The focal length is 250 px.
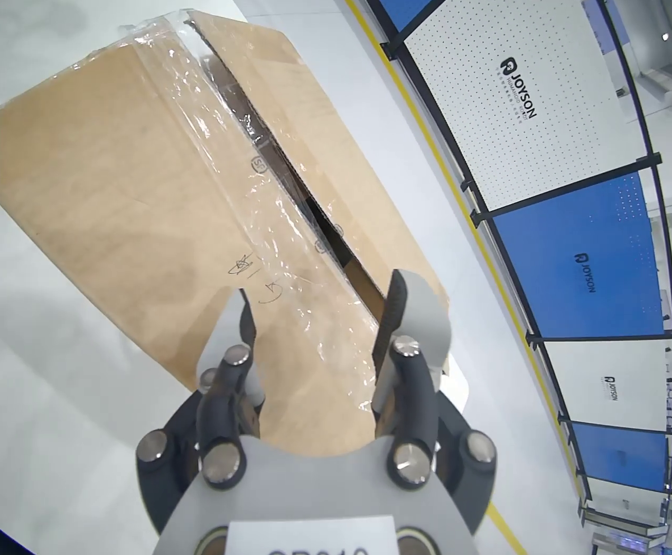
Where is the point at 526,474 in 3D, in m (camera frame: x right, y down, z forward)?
(1.796, 1.863, 2.296)

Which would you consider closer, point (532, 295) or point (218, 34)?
point (218, 34)

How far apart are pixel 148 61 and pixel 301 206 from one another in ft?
0.388

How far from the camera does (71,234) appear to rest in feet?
0.363

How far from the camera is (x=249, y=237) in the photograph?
15.6cm

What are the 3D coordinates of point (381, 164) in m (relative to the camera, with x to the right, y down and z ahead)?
(0.270, -0.681, 1.549)

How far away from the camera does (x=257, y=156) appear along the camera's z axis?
0.159m

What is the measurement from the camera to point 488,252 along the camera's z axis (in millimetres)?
2358

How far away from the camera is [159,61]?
130mm

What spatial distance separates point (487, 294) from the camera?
221.2 centimetres

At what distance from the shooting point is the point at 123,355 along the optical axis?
0.784 ft

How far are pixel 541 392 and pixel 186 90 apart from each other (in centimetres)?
387.4

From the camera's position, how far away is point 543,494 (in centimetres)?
255.6

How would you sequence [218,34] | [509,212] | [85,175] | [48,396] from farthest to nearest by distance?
[509,212] → [48,396] → [218,34] → [85,175]

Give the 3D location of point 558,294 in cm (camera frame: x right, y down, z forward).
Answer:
(206.3, 17.0, 232.6)

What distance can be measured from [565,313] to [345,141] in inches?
122.69

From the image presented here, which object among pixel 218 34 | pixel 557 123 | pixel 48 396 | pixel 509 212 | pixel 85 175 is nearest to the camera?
pixel 85 175

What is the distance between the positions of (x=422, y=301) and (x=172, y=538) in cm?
8.6

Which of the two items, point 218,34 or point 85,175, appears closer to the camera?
point 85,175

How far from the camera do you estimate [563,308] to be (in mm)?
2379

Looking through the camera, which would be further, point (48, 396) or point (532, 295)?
point (532, 295)

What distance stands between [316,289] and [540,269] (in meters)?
2.817

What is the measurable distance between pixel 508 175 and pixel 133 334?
251.9 centimetres
